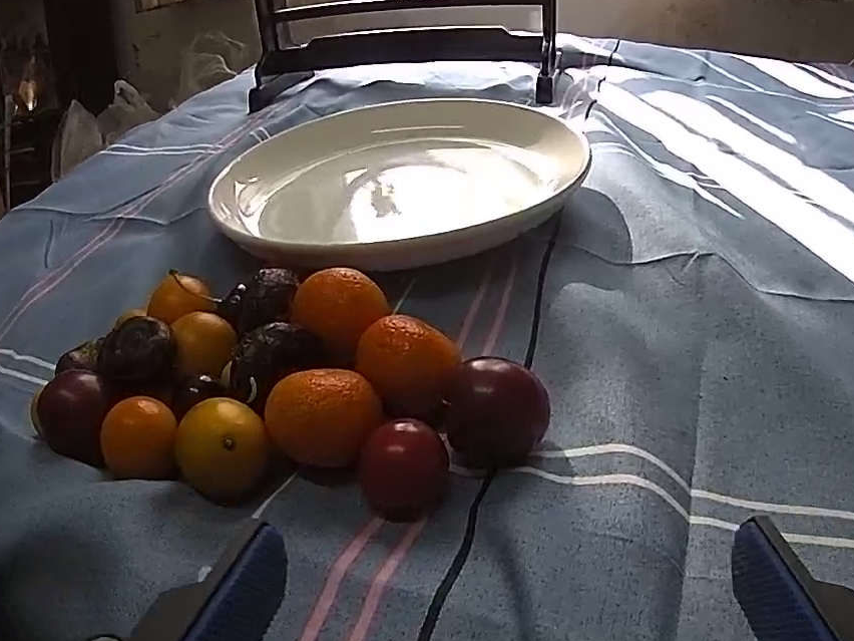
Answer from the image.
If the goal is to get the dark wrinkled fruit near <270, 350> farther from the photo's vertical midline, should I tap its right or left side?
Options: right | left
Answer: right
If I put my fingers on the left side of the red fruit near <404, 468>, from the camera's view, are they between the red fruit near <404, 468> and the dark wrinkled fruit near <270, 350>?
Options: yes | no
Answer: yes
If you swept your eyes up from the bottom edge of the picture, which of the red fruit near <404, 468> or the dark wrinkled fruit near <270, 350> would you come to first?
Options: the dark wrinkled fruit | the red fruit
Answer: the red fruit
